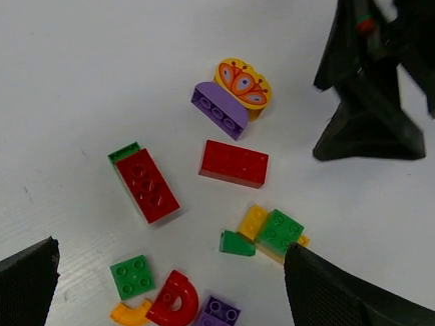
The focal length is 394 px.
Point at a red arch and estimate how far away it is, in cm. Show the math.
Location: (174, 300)
Edges: (160, 292), (195, 314)
Span in pixels = sqrt((195 - 160)^2 + (314 - 292)^2) = 41 px
Physical span ≈ 3.9 cm
Distance from the camera = focal length * physical span / span in pixels = 394 * 3.9 / 41 = 37.5 cm
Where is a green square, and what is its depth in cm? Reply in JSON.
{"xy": [133, 277], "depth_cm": 34.5}
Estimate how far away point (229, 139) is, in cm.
40.7
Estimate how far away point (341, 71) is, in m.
0.203
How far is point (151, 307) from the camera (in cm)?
34.1
